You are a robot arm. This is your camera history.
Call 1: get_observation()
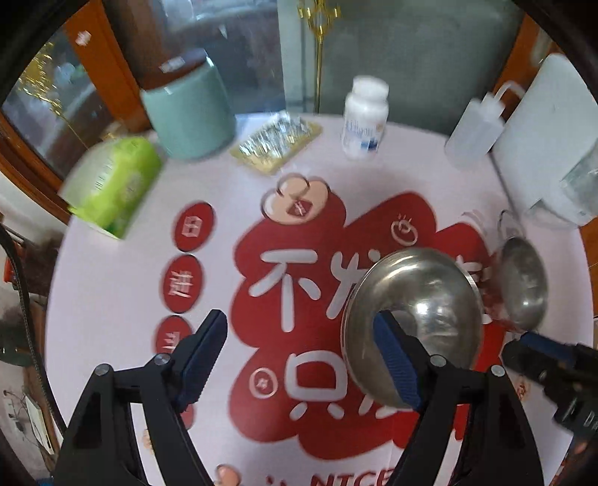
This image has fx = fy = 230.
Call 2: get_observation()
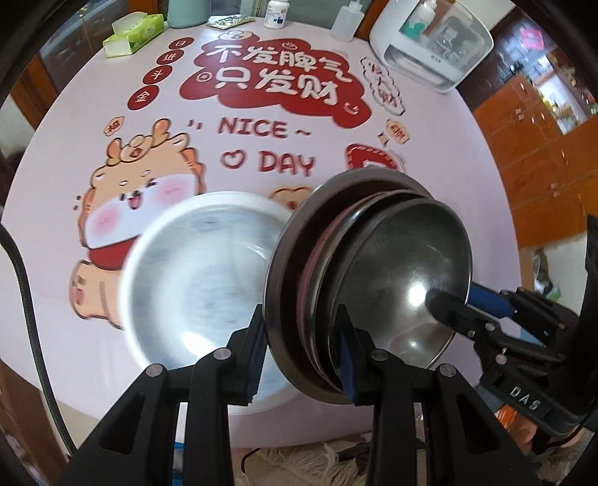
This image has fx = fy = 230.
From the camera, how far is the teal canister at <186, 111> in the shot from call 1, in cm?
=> 21 cm
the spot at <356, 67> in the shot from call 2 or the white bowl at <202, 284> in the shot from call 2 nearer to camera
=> the white bowl at <202, 284> in the shot from call 2
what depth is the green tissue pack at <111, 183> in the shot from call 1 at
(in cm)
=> 21 cm
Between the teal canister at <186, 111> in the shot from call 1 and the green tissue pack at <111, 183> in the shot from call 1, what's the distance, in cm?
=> 13 cm
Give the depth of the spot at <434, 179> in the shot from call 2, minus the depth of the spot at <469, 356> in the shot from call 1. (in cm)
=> 21 cm
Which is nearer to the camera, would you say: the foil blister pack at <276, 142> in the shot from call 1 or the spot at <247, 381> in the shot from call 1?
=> the spot at <247, 381> in the shot from call 1
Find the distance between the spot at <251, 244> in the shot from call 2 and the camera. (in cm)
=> 22 cm
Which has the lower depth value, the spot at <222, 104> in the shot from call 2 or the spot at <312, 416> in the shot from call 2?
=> the spot at <312, 416> in the shot from call 2
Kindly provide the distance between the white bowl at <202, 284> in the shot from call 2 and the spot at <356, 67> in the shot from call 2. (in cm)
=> 52 cm
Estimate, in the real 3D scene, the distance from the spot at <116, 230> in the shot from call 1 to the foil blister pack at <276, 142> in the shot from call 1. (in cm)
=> 25 cm
